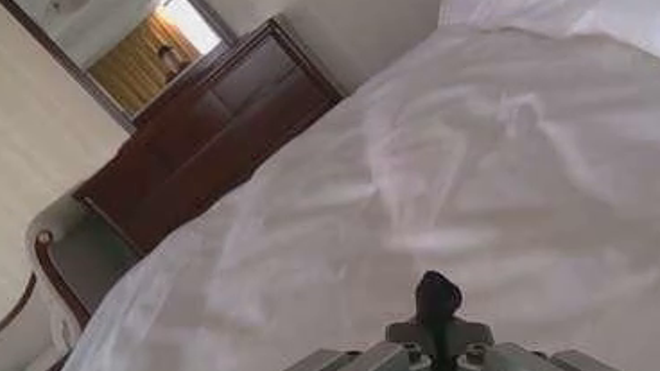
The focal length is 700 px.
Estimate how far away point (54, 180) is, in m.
3.47
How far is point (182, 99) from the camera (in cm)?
299.9
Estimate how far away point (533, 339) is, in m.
0.38
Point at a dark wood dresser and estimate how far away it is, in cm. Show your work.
Location: (203, 137)
Edge pixels: (105, 220), (304, 52)
Size in the image = √((304 − 105)² + (220 − 52)²) = 260 px
True size ≈ 115.1 cm
Depth = focal length × true size ÷ size in the image = 700 × 115.1 ÷ 260 = 309.9 cm
